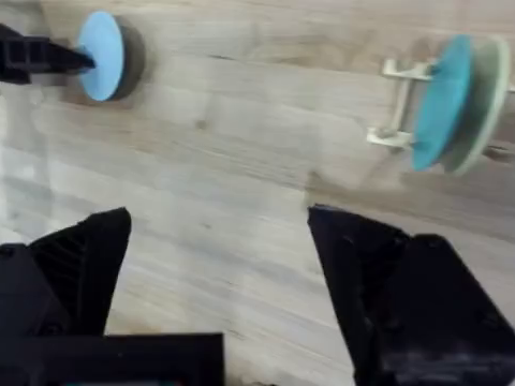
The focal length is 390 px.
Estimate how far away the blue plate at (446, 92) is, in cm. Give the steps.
True size ≈ 10.6 cm
Edge pixels: (421, 169), (465, 36)
Apparent size = √((465 − 421)² + (169 − 36)²) = 140 px
Distance from the camera = focal length × true size / apparent size = 390 × 10.6 / 140 = 29.5 cm
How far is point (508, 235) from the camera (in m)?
0.37
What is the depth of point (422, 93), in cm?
38.9
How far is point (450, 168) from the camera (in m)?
0.33
